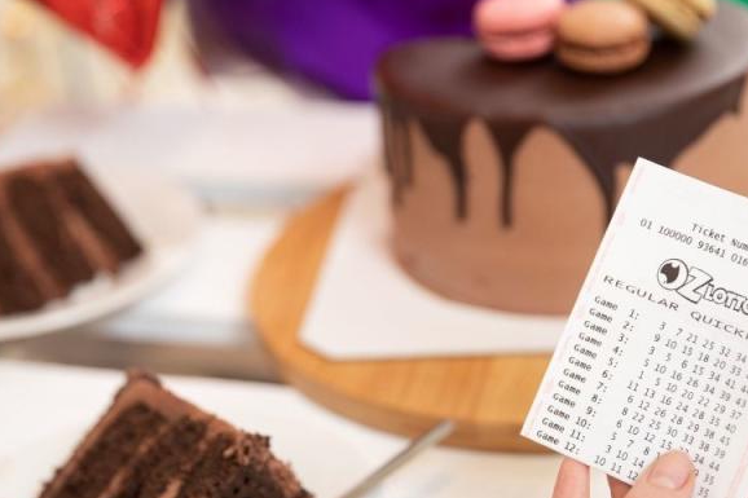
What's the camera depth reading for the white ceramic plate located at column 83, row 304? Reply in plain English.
Around 0.971 metres.
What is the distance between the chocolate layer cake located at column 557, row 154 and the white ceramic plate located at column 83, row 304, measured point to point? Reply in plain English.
Close to 0.241 metres.
